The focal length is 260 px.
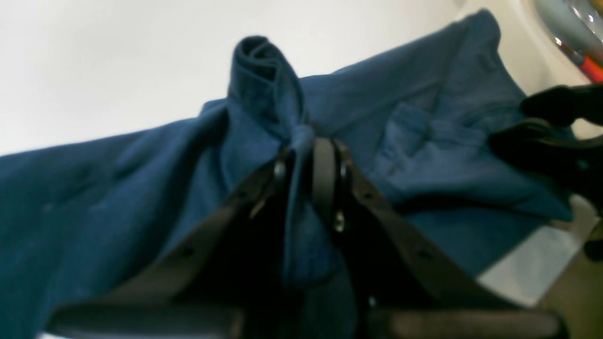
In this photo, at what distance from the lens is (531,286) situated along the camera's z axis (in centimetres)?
21.4

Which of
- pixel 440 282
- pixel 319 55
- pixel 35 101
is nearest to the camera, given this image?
pixel 440 282

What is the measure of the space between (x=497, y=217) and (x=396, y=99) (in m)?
0.131

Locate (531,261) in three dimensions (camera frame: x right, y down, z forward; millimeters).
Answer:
(197, 78, 221)

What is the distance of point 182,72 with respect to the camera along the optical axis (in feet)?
0.671

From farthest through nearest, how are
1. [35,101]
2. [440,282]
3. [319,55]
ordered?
[319,55] > [35,101] > [440,282]

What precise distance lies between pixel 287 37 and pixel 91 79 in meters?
0.166

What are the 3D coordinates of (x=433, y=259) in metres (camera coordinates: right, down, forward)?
(0.031, 0.021, 0.062)

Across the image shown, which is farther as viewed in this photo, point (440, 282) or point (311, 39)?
point (311, 39)

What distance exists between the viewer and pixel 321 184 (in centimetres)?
10.2

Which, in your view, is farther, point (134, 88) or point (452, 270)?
point (134, 88)

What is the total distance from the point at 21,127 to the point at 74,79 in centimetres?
4.6

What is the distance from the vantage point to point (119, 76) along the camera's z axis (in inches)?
7.46

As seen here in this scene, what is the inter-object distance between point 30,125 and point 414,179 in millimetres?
257

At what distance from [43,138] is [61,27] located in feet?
0.319

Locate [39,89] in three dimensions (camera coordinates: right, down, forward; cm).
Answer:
(-18.1, -5.6, 17.0)

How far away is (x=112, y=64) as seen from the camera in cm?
19.1

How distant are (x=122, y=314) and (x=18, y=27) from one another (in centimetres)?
26.7

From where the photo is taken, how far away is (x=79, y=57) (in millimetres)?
186

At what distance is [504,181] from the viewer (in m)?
0.202

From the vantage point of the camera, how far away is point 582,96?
22.6 cm

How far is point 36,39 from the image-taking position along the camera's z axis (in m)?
0.182

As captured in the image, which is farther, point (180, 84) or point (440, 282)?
point (180, 84)
